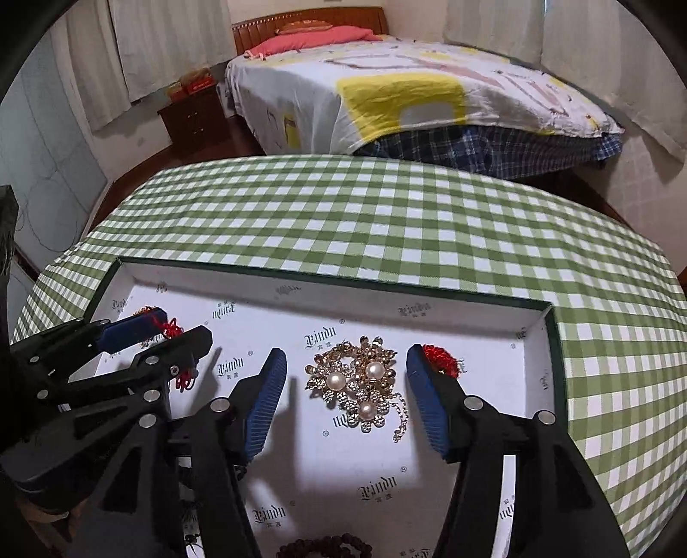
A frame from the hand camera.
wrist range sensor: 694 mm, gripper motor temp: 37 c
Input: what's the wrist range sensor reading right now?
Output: 694 mm
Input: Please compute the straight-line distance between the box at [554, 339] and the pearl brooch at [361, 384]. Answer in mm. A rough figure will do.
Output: 107 mm
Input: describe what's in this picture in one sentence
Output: black gripper fingers with blue ribbed pads reach over a shallow white tray holding a gold and pearl piece of jewelry, on a table with a checkered cloth, with a bed in the background.
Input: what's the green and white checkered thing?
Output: a tablecloth
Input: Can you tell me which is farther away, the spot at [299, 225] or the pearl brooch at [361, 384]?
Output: the spot at [299, 225]
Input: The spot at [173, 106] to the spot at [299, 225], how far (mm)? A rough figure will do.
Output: 1960 mm
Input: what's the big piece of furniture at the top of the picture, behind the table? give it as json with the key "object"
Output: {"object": "bed"}
